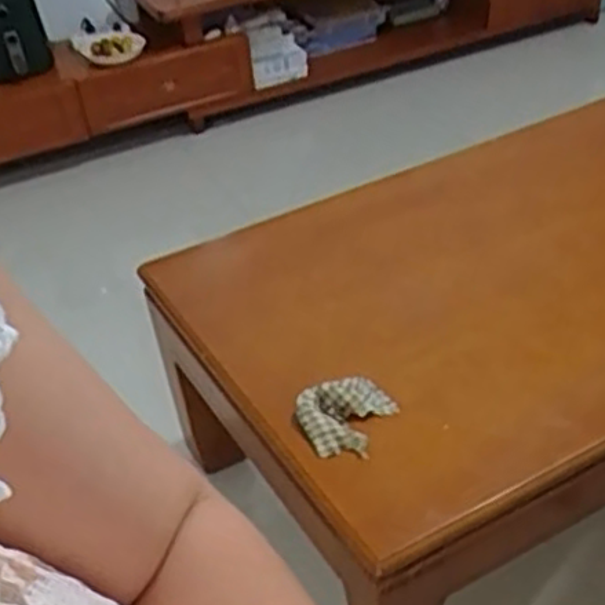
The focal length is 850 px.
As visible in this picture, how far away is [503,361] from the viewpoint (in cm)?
126.9

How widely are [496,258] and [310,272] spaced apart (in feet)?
1.07

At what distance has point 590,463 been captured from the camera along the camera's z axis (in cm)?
113.0

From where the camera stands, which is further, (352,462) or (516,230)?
(516,230)

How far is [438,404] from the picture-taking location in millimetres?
1205

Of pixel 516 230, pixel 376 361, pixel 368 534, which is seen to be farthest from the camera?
pixel 516 230

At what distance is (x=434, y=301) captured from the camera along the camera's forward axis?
142.7cm

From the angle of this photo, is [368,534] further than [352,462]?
No

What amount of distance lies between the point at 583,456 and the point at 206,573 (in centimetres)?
89.1

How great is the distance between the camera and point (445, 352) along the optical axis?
1.30 metres

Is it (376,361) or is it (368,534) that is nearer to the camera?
(368,534)

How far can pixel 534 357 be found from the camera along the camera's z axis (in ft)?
4.22

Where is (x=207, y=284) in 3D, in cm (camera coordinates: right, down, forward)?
(-17.0, -2.8, 157.2)

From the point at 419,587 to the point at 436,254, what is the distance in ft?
2.14

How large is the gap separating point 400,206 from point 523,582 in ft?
2.48

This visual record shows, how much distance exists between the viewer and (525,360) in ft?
4.20

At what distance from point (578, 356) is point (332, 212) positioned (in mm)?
607

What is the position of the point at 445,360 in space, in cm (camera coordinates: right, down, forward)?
(21.9, 8.9, 128.7)

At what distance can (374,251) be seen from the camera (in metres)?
1.56

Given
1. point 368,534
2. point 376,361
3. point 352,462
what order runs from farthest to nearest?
point 376,361, point 352,462, point 368,534

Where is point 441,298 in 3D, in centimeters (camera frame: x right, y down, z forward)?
(23.4, -0.5, 143.3)

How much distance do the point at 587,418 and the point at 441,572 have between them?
0.29 m

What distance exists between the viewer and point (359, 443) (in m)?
1.14
